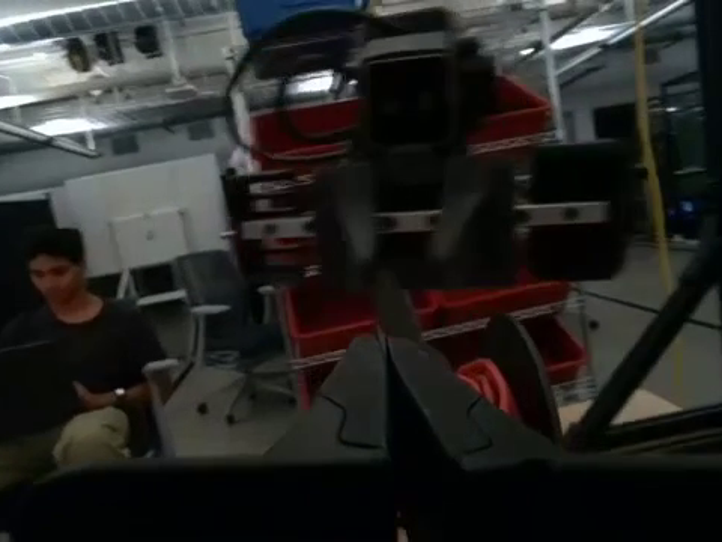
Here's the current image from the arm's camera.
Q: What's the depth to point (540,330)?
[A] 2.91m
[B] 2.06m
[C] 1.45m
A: B
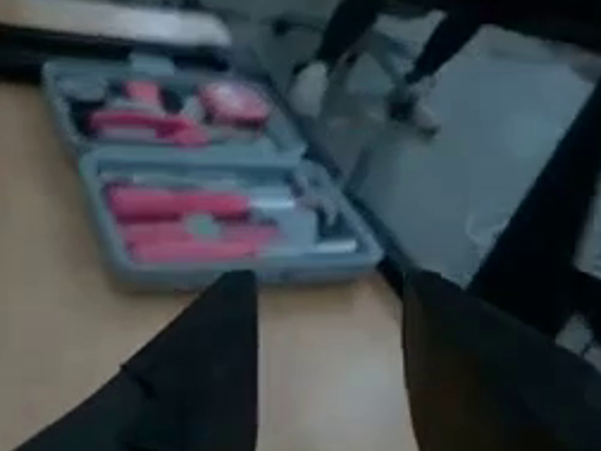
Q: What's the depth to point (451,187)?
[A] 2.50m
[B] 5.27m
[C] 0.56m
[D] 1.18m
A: A
